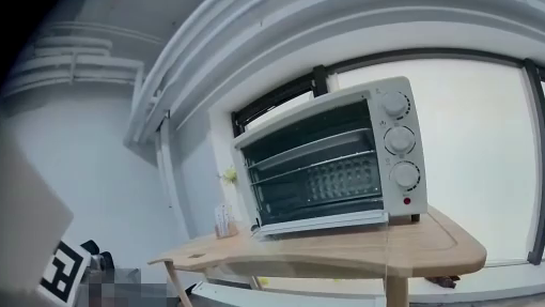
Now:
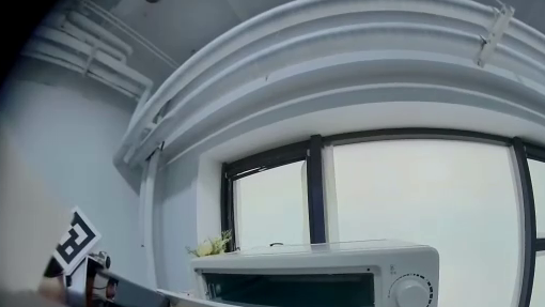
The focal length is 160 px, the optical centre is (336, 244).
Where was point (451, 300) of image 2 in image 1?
[468, 217]
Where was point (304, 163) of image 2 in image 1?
[310, 93]
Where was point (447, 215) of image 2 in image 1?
[459, 131]
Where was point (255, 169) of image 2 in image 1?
[264, 110]
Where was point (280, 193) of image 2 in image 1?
hidden
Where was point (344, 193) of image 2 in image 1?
hidden
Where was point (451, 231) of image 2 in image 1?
[464, 146]
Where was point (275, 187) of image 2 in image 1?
hidden
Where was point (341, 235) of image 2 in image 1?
hidden
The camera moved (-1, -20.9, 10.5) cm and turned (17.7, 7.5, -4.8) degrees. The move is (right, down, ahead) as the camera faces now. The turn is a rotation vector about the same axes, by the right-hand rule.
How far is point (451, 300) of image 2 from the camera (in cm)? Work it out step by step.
Same point in image 1: (468, 217)
Lens distortion: too large to triangulate
Depth ≈ 101.1 cm
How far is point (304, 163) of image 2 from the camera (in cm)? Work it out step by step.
Same point in image 1: (310, 93)
Lens distortion: too large to triangulate
Depth ≈ 115.5 cm
